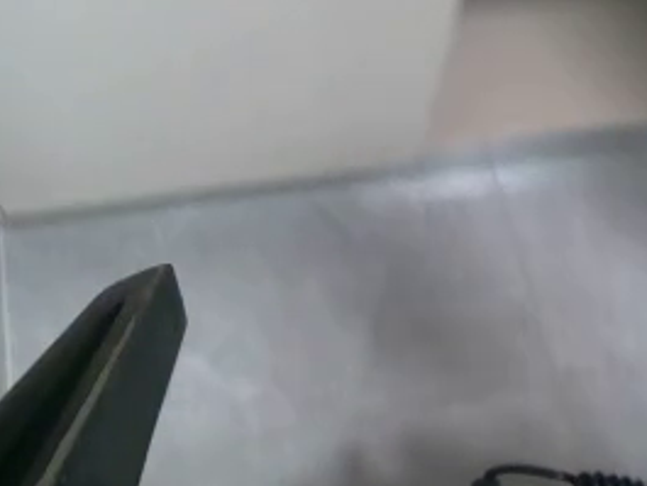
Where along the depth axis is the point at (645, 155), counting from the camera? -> Somewhere near 39.7 inches.
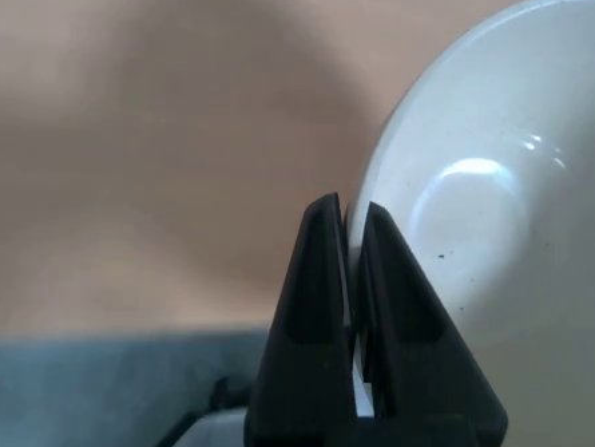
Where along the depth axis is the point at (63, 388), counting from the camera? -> Somewhere near 32.7 inches.
